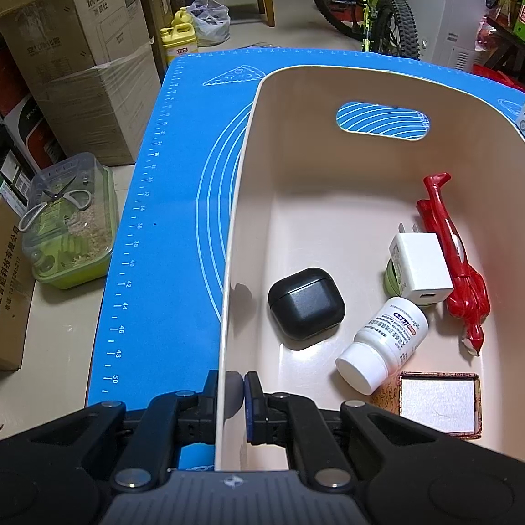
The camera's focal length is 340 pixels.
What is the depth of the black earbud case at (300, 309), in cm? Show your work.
Real size ≈ 4.8 cm
Endpoints: (276, 322), (338, 291)
Apparent size = √((338 − 276)² + (322 − 291)²) = 69 px
Depth = focal length × real size / apparent size = 340 × 4.8 / 69 = 23.7 cm
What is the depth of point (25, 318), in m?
0.78
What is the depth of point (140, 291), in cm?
26.4
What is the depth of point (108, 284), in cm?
26.8
